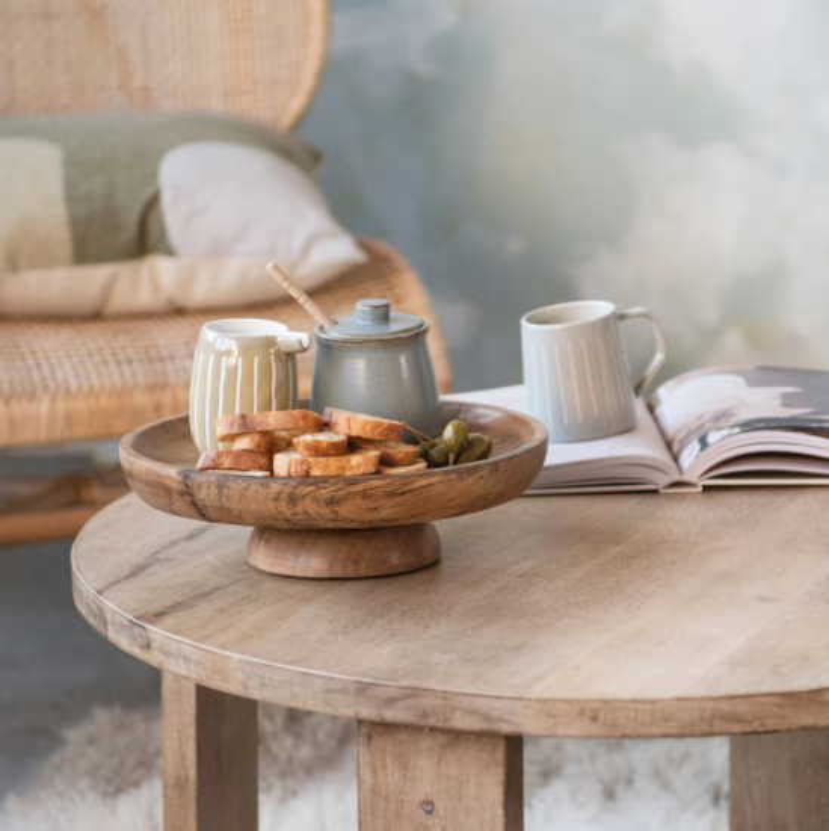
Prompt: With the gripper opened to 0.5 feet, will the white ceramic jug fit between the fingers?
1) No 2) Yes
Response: 2

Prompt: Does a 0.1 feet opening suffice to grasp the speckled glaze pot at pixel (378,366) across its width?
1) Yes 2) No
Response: 2

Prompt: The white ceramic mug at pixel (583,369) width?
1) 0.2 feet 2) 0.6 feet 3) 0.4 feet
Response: 3

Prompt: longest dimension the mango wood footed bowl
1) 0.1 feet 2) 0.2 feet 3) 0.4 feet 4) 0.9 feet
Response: 4

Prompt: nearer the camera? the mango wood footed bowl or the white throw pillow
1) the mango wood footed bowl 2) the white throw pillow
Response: 1

